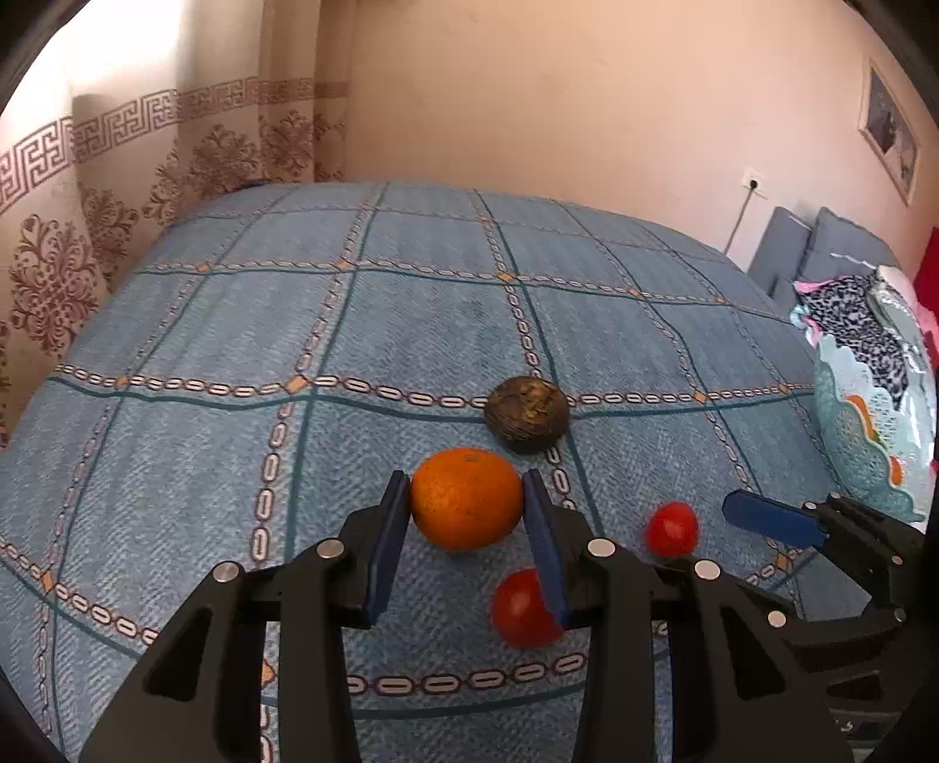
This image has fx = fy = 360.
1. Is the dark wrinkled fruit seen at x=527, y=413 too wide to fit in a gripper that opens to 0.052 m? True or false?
False.
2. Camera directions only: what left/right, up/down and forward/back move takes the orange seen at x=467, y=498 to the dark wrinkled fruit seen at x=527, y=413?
Right by 0.027 m, up by 0.022 m and forward by 0.051 m.
